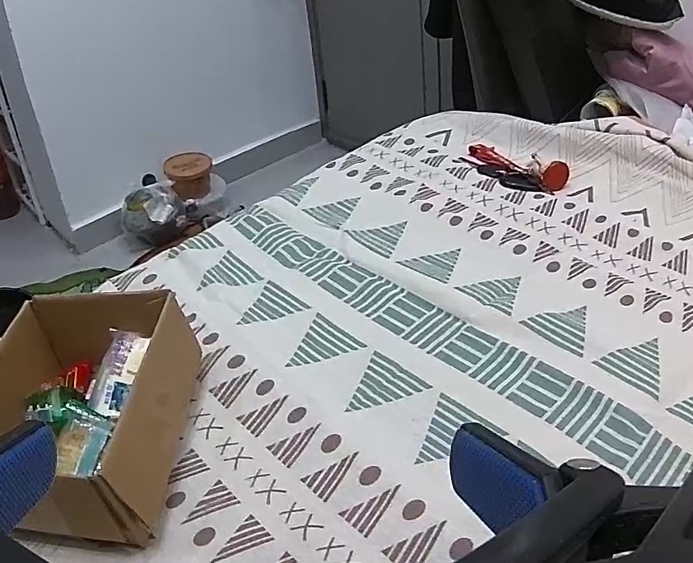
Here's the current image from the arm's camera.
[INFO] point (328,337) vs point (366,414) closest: Point (366,414)
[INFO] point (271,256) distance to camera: 27.6 inches
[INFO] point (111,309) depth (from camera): 20.3 inches
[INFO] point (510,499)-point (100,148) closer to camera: Point (510,499)
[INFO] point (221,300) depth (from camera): 25.2 inches
